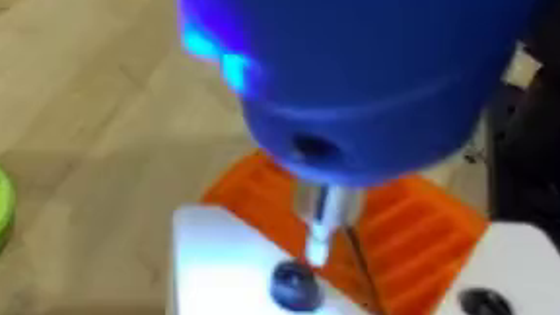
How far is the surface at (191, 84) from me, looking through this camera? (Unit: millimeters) 516 millimeters
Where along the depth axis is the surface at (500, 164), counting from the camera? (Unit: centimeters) 50.7 centimeters
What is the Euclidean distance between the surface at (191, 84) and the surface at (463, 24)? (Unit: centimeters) 41.9 centimeters
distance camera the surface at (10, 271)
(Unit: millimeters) 340 millimeters
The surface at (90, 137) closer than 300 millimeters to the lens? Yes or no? No
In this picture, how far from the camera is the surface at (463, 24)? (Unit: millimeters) 109 millimeters
